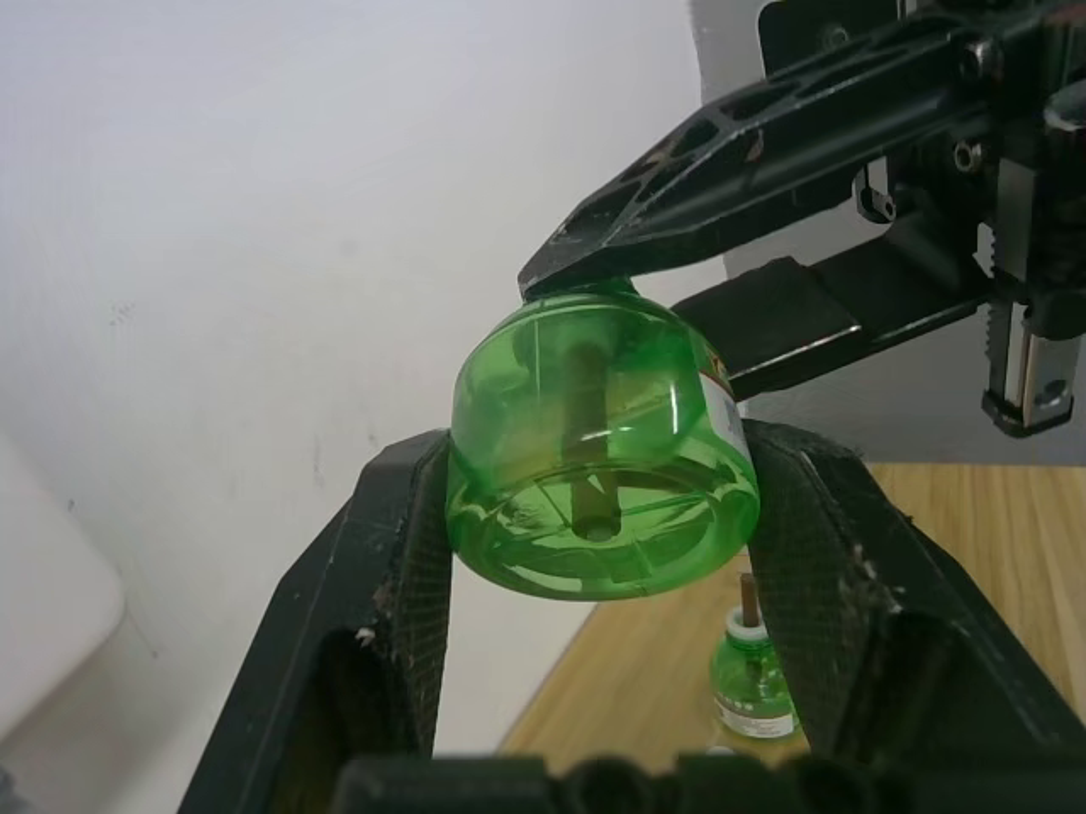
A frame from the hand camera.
What's the actual width across the bottle at 601,473? Tell me briefly.
About 40 mm.

